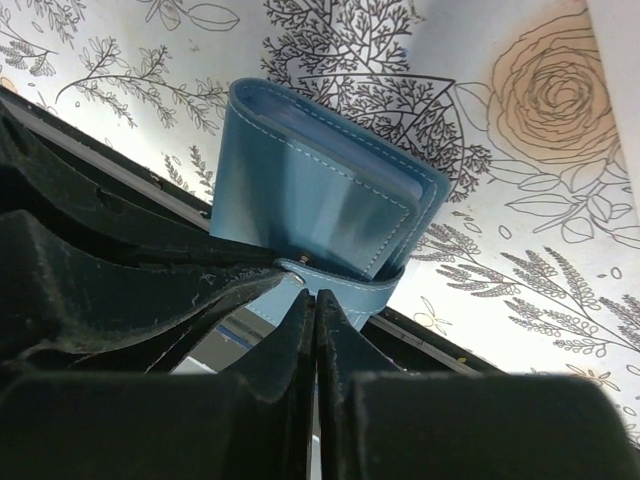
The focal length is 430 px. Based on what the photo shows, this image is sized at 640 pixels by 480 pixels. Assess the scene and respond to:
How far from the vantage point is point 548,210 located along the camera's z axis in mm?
130

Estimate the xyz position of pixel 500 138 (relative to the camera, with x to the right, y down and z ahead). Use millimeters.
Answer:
(52, -29, 124)

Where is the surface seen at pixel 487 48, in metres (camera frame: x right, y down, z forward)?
(0.043, -0.050, 0.112)

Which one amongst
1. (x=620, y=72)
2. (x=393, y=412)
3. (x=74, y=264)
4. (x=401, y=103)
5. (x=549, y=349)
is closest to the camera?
(x=393, y=412)

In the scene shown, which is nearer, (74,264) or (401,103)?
(74,264)

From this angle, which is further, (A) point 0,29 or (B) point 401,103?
(A) point 0,29

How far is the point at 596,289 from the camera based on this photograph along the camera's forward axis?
0.138 m

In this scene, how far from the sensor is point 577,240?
0.131 m

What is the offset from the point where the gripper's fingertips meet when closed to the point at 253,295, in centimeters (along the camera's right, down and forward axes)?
(-2.4, 0.1, 1.5)

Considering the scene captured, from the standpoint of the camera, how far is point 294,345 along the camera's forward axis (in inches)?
3.71

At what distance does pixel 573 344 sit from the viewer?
0.508 feet

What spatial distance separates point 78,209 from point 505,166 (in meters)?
0.113

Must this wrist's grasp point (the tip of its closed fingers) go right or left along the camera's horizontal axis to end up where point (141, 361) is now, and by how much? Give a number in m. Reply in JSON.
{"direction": "left", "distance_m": 0.049}

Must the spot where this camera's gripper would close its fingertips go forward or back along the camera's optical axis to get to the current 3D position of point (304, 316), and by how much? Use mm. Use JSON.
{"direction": "back", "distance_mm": 34}

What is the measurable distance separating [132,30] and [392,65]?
0.102 m

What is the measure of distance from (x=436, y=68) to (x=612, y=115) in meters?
0.046

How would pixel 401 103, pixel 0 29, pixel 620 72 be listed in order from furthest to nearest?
pixel 0 29, pixel 401 103, pixel 620 72

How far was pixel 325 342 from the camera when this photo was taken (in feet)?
0.316

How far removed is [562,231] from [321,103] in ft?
0.283

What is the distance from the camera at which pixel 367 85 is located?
0.436ft

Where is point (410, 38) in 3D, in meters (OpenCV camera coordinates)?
(0.025, -0.055, 0.119)

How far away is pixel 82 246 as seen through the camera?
93 millimetres

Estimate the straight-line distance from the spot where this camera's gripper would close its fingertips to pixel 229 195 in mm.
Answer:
52

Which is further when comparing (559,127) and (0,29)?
(0,29)

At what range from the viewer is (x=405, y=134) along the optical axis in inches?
5.39

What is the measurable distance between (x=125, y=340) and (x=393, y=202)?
85 mm

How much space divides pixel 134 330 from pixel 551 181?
0.116 meters
